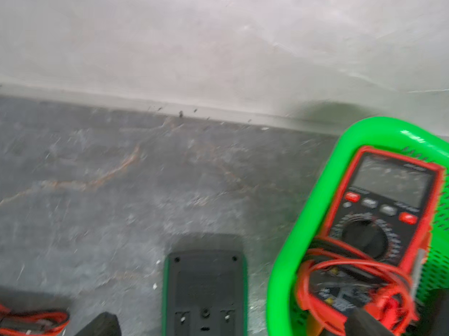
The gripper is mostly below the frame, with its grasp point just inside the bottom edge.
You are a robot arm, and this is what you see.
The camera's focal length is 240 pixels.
[request] Is the basket at pixel (281, 282) positioned to the left or right of the gripper in this frame?
[reply] Right.
[request] would 10 cm of forward travel leave the gripper short of the basket at pixel (281, 282)
(Y/N)
[reply] N.
[request] how far r the fingers from the green-edged multimeter at pixel (206, 313)
Give it in cm.
[reply] 15.2 cm.
